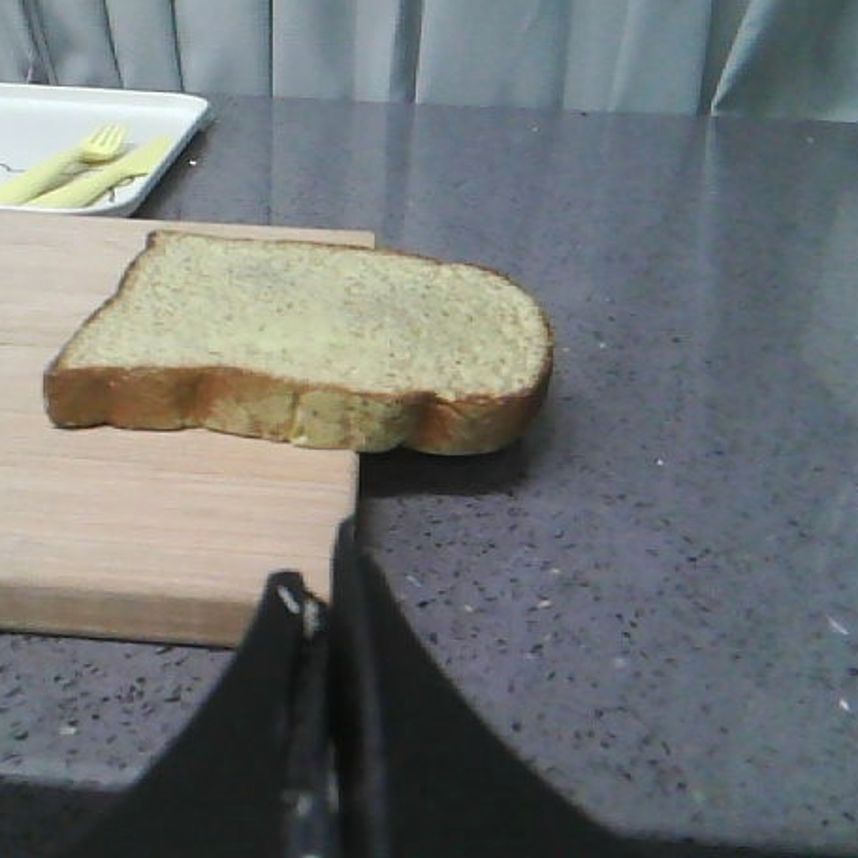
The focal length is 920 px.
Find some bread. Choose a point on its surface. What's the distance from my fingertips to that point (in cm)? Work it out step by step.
Where the fingertips would meet: at (332, 639), depth: about 11.7 cm
Bread: at (303, 339), depth: about 27.8 cm
Ahead = object depth - fingertip depth = 27.8 - 11.7 = 16.1 cm
Right of the fingertips: about -0.4 cm
Down from the fingertips: about -4.6 cm
Distance = sqrt(ahead^2 + right^2 + down^2) = sqrt(16.1^2 + (-0.4)^2 + (-4.6)^2) = 16.7 cm
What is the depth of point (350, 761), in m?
0.084
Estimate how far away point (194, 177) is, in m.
0.541
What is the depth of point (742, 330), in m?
0.376
